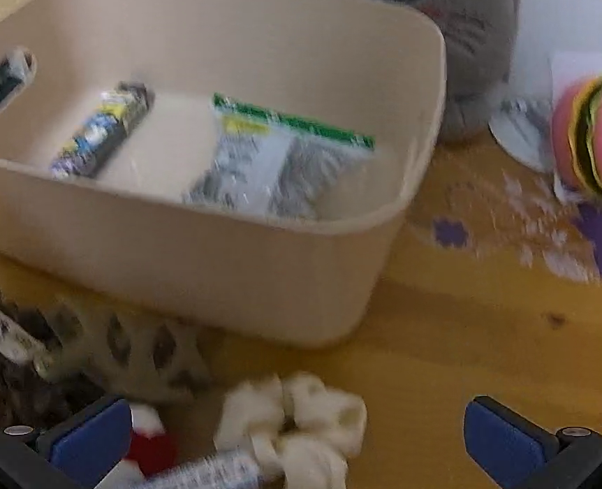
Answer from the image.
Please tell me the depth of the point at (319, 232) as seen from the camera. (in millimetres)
Roughly 188 millimetres.
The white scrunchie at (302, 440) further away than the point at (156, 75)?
Nope.
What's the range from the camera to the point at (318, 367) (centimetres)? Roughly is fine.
It's 28 centimetres away.
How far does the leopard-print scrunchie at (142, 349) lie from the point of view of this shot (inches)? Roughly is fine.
Somewhere near 9 inches.
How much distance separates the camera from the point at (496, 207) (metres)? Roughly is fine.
Close to 0.37 metres.
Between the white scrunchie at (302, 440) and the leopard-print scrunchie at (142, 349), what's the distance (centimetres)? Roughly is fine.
I'd say 9 centimetres.
